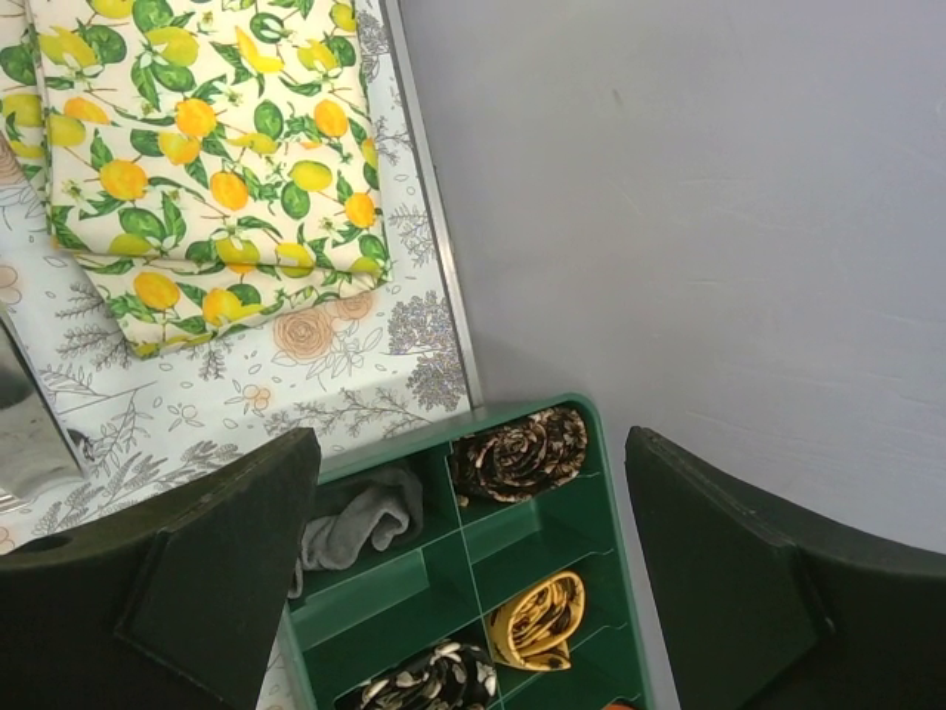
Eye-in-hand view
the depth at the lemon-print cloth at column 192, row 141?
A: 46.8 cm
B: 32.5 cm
B

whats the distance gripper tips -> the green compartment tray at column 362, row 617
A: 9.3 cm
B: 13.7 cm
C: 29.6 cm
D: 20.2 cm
C

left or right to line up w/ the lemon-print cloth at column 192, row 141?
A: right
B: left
B

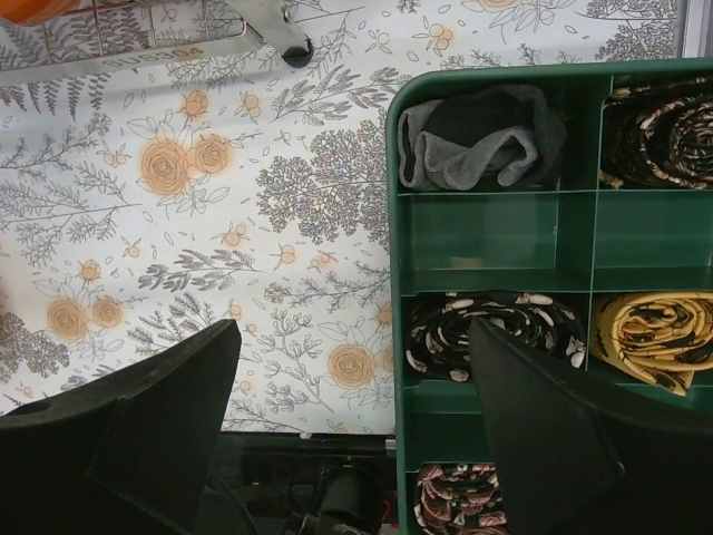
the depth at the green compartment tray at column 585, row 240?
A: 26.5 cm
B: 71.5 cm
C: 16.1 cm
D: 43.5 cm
A

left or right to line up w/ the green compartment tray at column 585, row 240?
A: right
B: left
A

